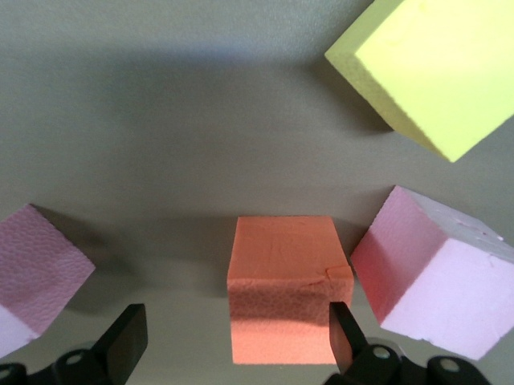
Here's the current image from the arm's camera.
In the real world, how wide is the orange block at pixel <290, 269>? I need it in centimeters.
5.8

How long would the orange block at pixel <290, 269> be if I held it up to a ruler? I need it in centimeters.
8.2

Compute the depth of the orange block at pixel <290, 269> in camera coordinates. I need it in centimeters.
15.2

For the log: distance between the orange block at pixel <290, 269> and the yellow block at pixel <430, 62>? I need it in centimeters.
10.4

